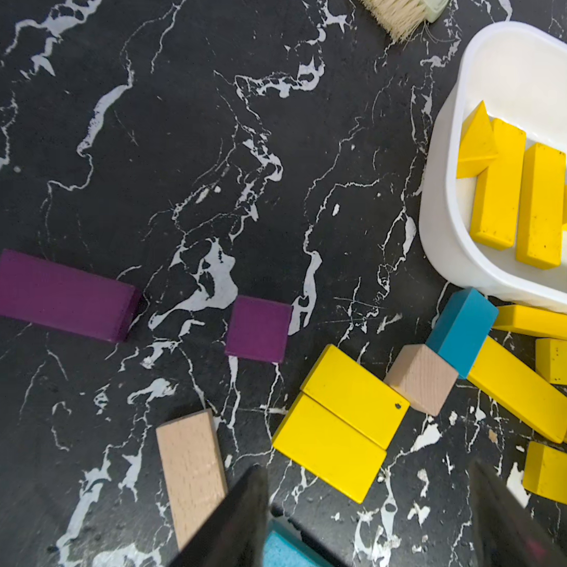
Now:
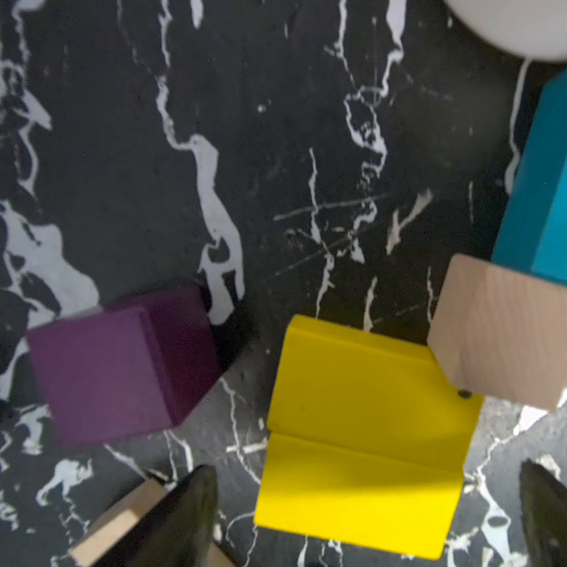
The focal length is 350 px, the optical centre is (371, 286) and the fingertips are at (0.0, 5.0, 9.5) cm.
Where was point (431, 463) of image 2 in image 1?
[373, 441]
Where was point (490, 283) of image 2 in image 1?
[423, 351]
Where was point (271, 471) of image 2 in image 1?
[295, 416]
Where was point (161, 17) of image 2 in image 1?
[321, 206]
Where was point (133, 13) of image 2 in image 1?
[311, 200]
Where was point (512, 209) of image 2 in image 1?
[433, 333]
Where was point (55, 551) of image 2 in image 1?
[114, 441]
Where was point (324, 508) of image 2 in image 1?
[313, 448]
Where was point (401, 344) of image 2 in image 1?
[373, 375]
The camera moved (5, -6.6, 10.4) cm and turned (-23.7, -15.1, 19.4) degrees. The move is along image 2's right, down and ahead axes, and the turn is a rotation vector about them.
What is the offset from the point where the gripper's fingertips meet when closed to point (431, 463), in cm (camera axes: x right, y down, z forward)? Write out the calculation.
Same point in image 1: (373, 441)
Lens distortion: small
Without the rotation = (373, 441) rotated by (23.7, 15.1, -19.4) degrees = (489, 268)
Shift in y = 268 - 463 = -195 px
Pixels from centre = 268 - 286 = -18 px
Depth = (focal length * move down - pixels from centre * move ahead) / shift = (350 * (-6.6) - (-18) * 10.4) / (-195) = (-2310 - (-187.2)) / (-195) = -2122.8 / (-195) = 10.9 cm
Right of the camera: about 1.9 cm
Down from the camera: about 5.2 cm
Offset = (right, down, depth) - fingertips = (1.9, 5.2, 10.9) - (0.0, 5.0, 9.5) = (1.9, 0.2, 1.4) cm
Between the fingers? maybe
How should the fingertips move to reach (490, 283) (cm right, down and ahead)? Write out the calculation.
Same point in image 1: (423, 351)
Lens distortion: small
Without the rotation = (423, 351) rotated by (23.7, 15.1, -19.4) degrees = (520, 165)
Shift in y = 165 - 283 = -118 px
Pixels from centre = 165 - 286 = -121 px
Depth = (focal length * move down - pixels from centre * move ahead) / shift = (350 * (-6.6) - (-121) * 10.4) / (-118) = (-2310 - (-1258.4)) / (-118) = -1051.6 / (-118) = 8.9 cm
Right of the camera = (x - centre x) * depth / focal length = (490 - 371) * 8.9 / 350 = 3.0 cm
Down from the camera = (y - centre y) * depth / focal length = (283 - 286) * 8.9 / 350 = -0.1 cm
Offset = (right, down, depth) - fingertips = (3.0, -0.1, 8.9) - (0.0, 5.0, 9.5) = (3.0, -5.1, -0.6) cm
Between the fingers? no
